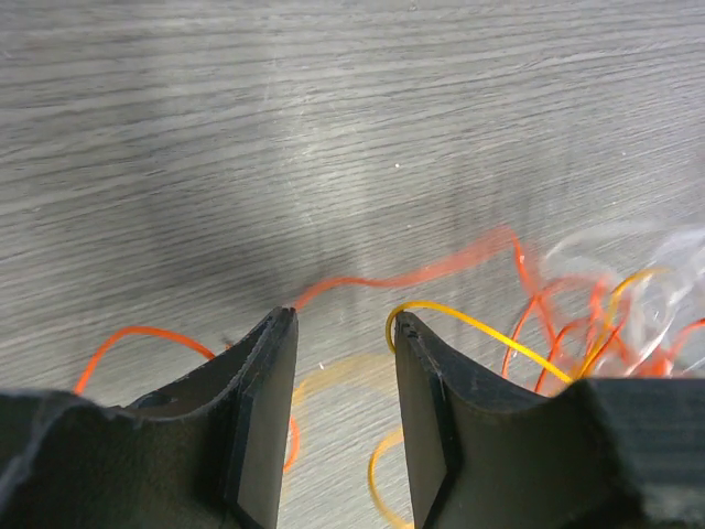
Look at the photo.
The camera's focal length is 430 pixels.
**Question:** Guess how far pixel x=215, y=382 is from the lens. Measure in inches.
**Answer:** 3.3 inches

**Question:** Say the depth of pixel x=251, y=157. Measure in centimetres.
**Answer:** 13.2 centimetres

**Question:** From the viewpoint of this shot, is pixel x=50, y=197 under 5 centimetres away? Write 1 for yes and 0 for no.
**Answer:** 0

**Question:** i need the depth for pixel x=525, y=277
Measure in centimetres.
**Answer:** 22.4 centimetres

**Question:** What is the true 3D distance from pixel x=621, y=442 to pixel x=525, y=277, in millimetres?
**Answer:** 202 millimetres

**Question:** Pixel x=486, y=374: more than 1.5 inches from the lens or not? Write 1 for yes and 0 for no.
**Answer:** 1

